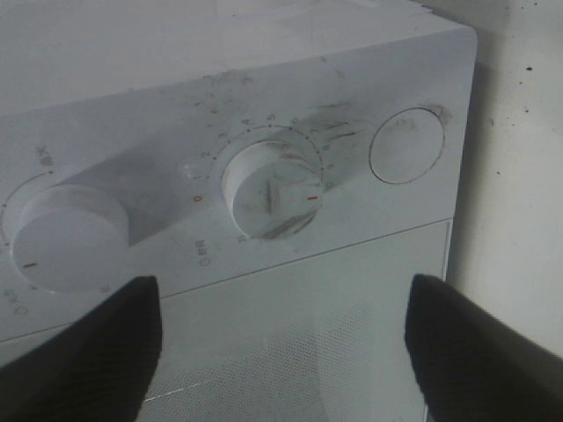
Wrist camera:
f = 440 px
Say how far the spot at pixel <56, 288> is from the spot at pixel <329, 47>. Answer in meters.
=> 0.13
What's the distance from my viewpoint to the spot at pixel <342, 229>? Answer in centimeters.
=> 20
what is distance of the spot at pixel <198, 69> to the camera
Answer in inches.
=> 6
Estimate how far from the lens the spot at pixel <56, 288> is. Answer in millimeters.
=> 159
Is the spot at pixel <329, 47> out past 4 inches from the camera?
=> yep
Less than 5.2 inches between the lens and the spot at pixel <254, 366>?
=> nope
